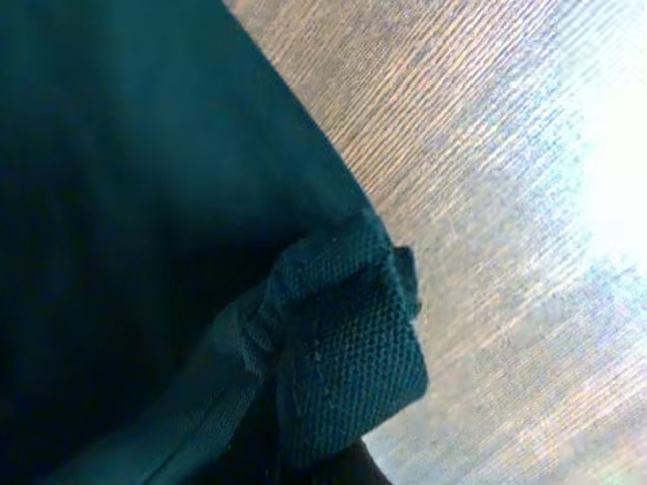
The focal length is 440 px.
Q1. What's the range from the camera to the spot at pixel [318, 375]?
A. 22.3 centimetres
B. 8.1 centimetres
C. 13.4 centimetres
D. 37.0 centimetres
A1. B

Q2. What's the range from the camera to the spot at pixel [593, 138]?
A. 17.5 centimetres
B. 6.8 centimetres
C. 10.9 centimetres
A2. A

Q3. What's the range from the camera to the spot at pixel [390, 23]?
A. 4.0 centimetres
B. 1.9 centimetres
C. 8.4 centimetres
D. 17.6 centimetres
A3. D

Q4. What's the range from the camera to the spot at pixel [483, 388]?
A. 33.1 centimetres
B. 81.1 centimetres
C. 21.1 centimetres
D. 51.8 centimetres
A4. C

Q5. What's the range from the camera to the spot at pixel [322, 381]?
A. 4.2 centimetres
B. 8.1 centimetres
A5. B

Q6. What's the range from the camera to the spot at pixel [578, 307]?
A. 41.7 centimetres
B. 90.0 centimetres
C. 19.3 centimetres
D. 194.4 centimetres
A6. C

